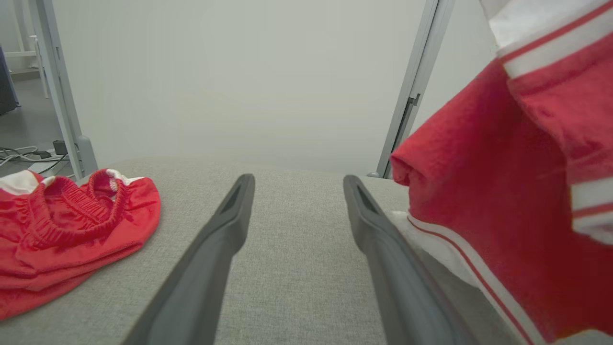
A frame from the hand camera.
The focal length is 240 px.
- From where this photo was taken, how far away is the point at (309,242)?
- 26.9 cm
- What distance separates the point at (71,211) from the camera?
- 23.1 cm
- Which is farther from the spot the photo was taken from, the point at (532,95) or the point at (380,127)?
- the point at (380,127)
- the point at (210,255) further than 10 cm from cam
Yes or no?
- no
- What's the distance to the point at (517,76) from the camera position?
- 11.1 cm
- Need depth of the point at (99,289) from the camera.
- 19.5 cm
